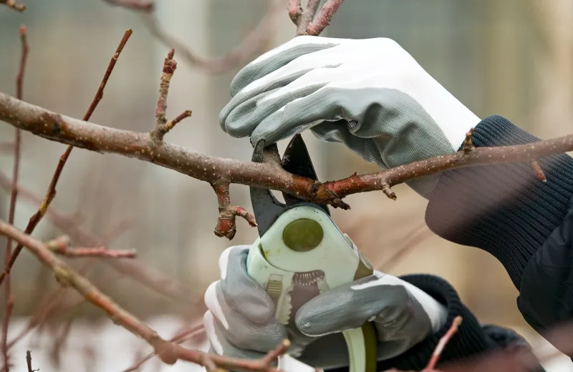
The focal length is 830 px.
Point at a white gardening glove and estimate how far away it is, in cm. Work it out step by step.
Position in the image: (348, 102)
Opposite edges: (232, 83), (477, 121)
Apparent size = √((477 − 232)² + (121 − 83)²) = 248 px
Actual size ≈ 17.7 cm
Depth = focal length × actual size / apparent size = 830 × 17.7 / 248 = 59.2 cm
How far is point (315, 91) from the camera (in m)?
0.570
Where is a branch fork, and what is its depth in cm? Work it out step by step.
Position in the image: (162, 102)
Opposite edges: (160, 144), (172, 49)
Apparent size = √((172 − 160)² + (144 − 49)²) = 96 px
Actual size ≈ 5.7 cm
Depth = focal length × actual size / apparent size = 830 × 5.7 / 96 = 49.3 cm
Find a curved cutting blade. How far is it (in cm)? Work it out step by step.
Position in the image: (264, 196)
Opposite edges: (261, 139), (263, 234)
Apparent size = √((263 − 261)² + (234 − 139)²) = 95 px
Actual size ≈ 6.8 cm
Depth = focal length × actual size / apparent size = 830 × 6.8 / 95 = 59.4 cm
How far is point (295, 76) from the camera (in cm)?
58.8
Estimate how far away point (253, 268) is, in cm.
59.8
